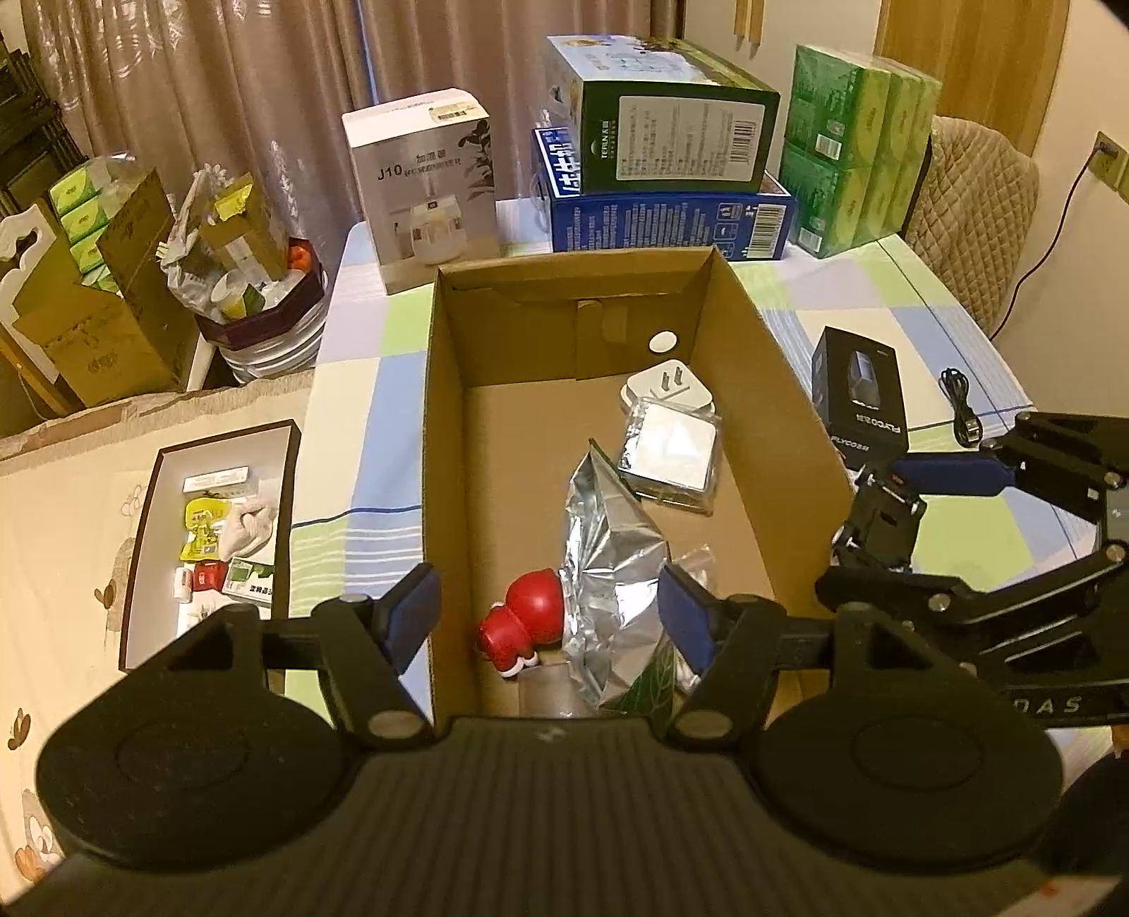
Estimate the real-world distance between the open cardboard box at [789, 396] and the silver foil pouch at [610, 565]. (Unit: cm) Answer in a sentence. A string stretched from the open cardboard box at [789, 396] to the silver foil pouch at [610, 565] would measure 14.6 centimetres.
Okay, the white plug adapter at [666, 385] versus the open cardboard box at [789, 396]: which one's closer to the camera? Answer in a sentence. Of the white plug adapter at [666, 385] and the open cardboard box at [789, 396], the camera is closer to the open cardboard box.
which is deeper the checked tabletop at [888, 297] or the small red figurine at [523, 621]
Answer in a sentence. Checking the checked tabletop at [888, 297] against the small red figurine at [523, 621], the farther from the camera turns out to be the checked tabletop.
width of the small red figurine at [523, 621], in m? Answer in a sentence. In reality, the small red figurine at [523, 621] is 0.037 metres wide.
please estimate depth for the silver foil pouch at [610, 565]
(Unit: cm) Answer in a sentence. The silver foil pouch at [610, 565] has a depth from the camera of 28.8 centimetres.
